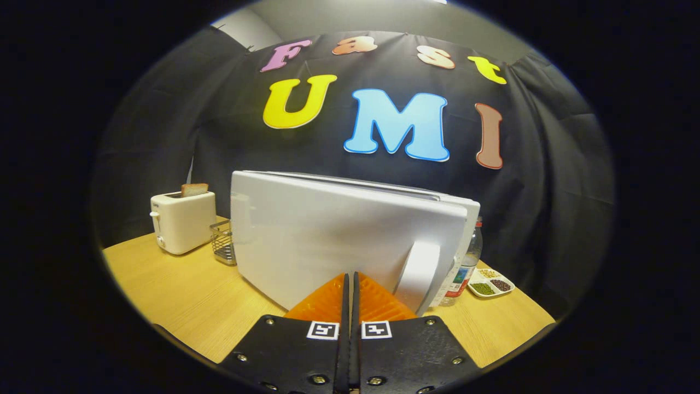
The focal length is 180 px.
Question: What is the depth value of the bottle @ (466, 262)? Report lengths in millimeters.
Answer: 240 millimeters, roughly.

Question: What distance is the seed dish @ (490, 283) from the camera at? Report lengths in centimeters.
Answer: That's 30.5 centimeters.

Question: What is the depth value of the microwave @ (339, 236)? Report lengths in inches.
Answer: Approximately 5.8 inches.

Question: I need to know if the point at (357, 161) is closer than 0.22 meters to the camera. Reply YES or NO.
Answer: NO

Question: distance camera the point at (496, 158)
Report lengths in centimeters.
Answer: Close to 49.5 centimeters.

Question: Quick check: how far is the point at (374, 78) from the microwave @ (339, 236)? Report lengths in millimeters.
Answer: Estimated: 699 millimeters.

